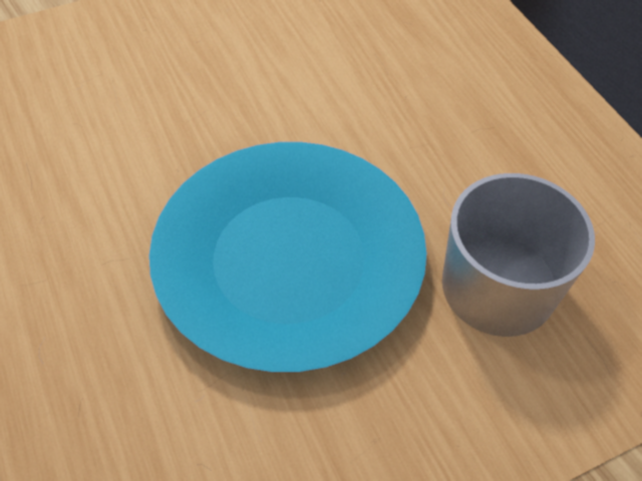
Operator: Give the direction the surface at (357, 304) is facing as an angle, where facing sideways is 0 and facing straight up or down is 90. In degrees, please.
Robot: 64
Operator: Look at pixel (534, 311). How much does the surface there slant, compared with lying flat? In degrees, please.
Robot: 86
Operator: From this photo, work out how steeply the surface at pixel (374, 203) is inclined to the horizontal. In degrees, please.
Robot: 20
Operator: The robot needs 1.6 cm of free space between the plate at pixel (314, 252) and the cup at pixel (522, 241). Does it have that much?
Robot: no
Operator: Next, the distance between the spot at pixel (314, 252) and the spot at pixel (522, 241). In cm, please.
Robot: 12.6
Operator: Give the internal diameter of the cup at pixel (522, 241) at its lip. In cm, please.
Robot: 6.9
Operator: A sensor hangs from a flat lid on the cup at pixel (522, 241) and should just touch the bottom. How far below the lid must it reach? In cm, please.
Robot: 5.3
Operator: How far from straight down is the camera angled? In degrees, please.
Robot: 35
